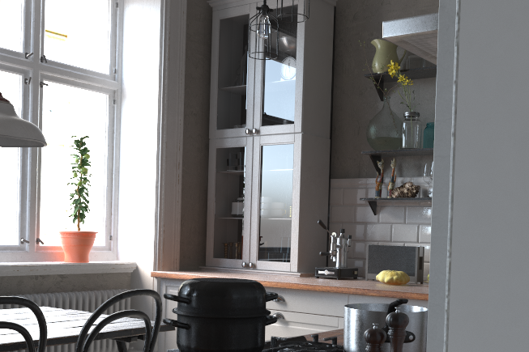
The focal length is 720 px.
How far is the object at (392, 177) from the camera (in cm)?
456.3
